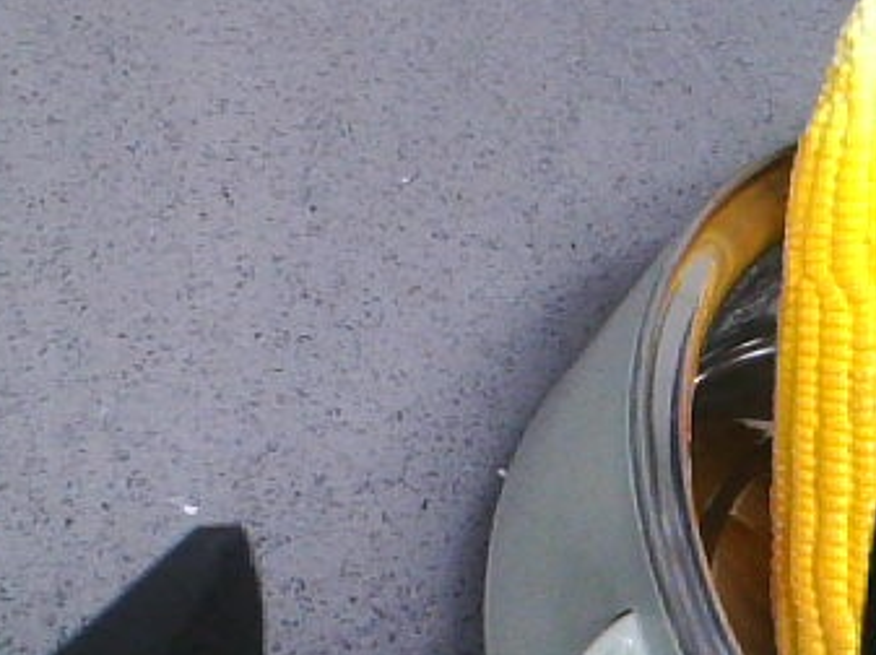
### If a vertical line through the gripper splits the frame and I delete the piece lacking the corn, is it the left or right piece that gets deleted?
Left

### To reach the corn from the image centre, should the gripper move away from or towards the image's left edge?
Away from

